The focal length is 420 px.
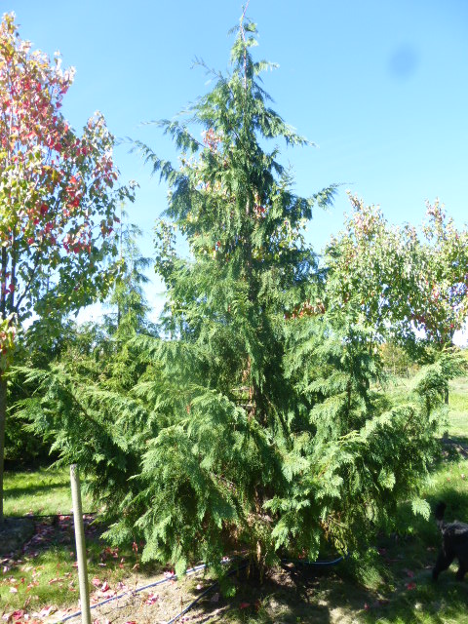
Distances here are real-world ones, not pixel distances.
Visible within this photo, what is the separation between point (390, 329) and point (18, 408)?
1057 cm

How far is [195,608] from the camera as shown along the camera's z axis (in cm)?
514

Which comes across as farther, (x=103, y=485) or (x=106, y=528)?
(x=106, y=528)

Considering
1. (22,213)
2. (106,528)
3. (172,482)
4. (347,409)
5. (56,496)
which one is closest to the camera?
(172,482)

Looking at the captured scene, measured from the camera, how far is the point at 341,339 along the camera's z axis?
15.3 feet

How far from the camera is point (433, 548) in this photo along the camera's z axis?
22.1 ft

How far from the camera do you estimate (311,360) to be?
543cm

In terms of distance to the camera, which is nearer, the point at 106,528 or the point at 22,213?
the point at 22,213

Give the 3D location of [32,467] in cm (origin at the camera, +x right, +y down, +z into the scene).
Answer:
(-582, 449, 1200)

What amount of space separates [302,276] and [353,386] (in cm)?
195

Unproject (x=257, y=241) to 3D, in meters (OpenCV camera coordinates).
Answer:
(0.35, -1.02, 6.02)

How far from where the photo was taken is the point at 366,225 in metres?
14.5

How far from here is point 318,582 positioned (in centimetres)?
561

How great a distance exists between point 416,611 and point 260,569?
1920 millimetres

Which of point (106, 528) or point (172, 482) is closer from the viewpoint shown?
point (172, 482)

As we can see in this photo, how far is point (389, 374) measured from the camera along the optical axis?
5.17 metres

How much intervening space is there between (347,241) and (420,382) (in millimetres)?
10375

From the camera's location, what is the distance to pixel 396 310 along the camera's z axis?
11.7m

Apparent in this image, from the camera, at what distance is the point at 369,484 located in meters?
4.77

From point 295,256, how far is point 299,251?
111 millimetres

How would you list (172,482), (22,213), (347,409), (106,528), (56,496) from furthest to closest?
(56,496) → (106,528) → (22,213) → (347,409) → (172,482)

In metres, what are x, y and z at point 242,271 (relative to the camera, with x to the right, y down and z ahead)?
(0.12, -0.60, 6.16)

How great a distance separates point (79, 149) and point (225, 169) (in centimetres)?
277
